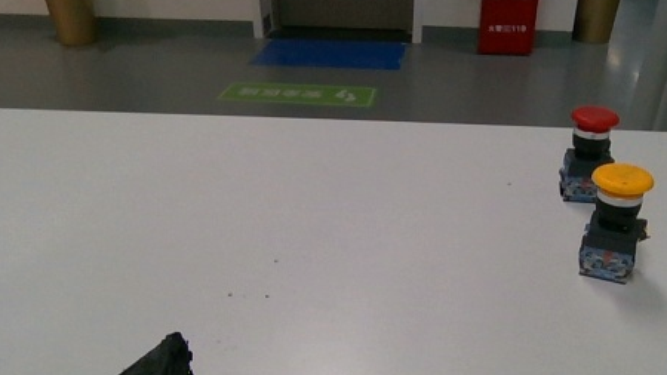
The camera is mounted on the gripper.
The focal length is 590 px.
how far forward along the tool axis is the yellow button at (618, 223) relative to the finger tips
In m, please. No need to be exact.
0.25
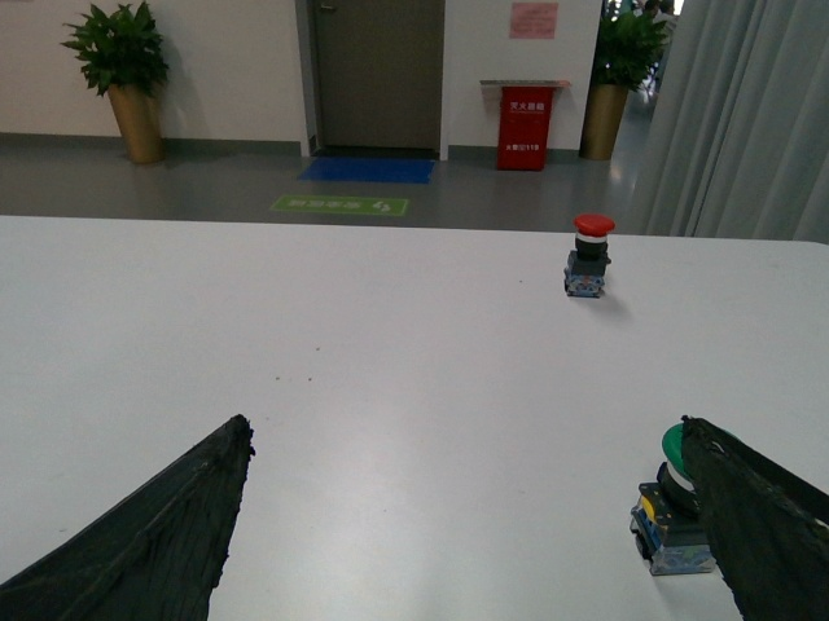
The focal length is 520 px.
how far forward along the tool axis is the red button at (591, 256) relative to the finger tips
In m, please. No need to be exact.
0.37
